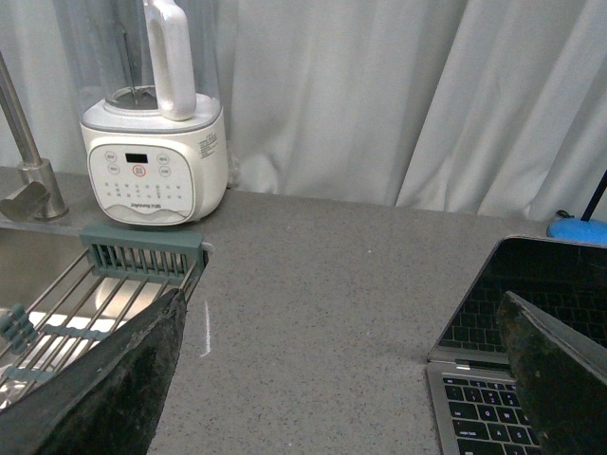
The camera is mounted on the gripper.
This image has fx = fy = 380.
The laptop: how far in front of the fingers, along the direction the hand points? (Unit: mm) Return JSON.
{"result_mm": 168}

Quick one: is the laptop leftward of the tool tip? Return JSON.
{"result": false}

